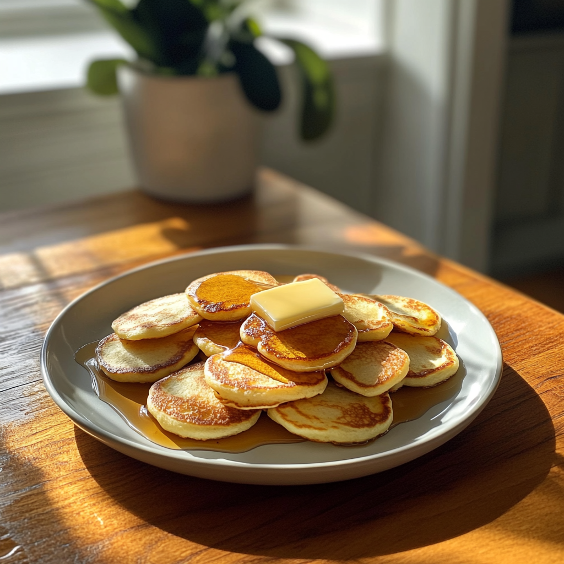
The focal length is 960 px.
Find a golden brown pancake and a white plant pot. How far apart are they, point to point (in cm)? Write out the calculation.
Golden brown pancake: pixel (258, 379), depth ≈ 51.2 cm
White plant pot: pixel (190, 135), depth ≈ 91.6 cm
Difference across the image ≈ 20.6 cm
Depth difference = 91.6 - 51.2 = 40.4 cm
Straight-line distance = √(difference across the image² + depth difference²) = √(20.6² + 40.4²) = 45.3 cm
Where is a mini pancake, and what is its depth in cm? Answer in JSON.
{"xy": [336, 417], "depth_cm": 51.5}
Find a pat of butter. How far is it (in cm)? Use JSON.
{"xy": [297, 304], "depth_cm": 55.0}
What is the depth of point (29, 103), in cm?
109.8
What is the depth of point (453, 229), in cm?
129.7
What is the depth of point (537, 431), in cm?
54.7
